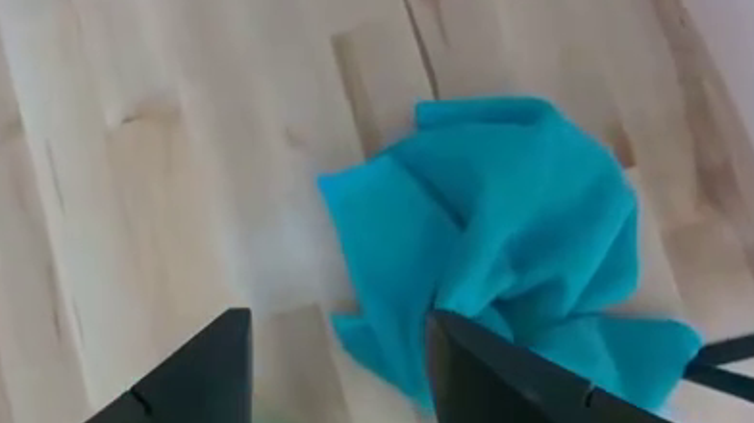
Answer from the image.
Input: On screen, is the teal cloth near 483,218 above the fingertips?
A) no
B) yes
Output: B) yes
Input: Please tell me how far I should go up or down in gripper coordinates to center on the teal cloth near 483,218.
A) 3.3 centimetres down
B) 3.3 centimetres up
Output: A) 3.3 centimetres down
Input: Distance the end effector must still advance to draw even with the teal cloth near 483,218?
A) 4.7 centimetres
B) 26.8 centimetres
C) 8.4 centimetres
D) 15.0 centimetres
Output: D) 15.0 centimetres
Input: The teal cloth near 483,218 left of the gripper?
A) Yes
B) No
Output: B) No
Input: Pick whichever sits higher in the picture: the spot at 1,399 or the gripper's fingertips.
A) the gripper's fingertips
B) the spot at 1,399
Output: A) the gripper's fingertips
